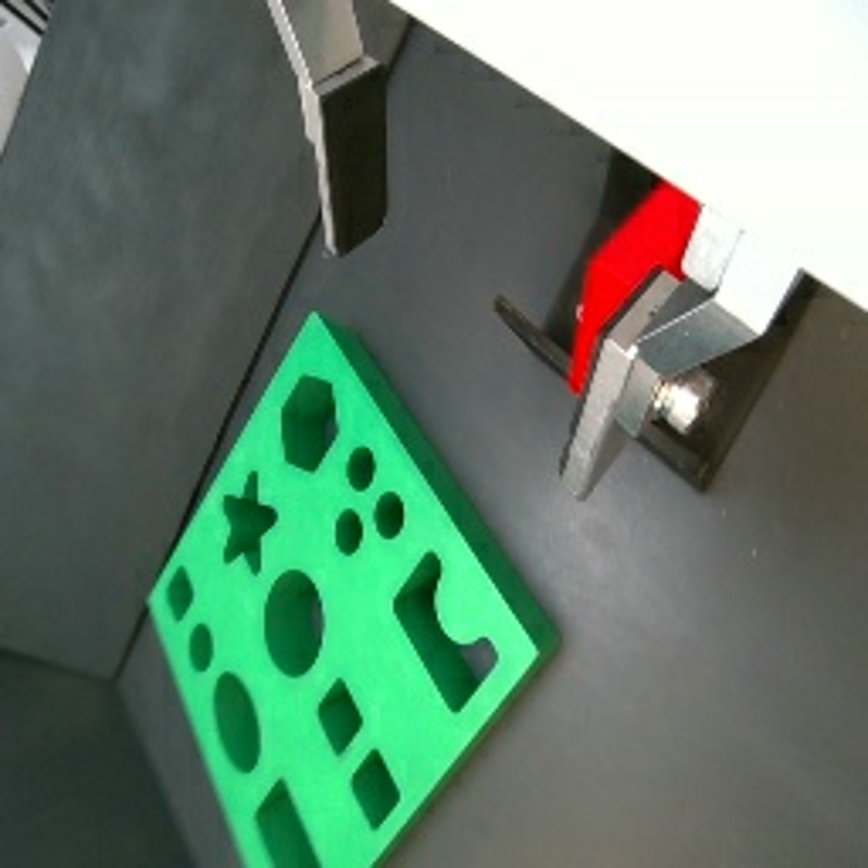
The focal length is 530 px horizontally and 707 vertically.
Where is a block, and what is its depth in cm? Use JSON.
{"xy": [340, 625], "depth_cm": 33.7}
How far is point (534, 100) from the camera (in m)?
0.366
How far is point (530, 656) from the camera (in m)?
0.279
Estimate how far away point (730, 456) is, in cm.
28.8
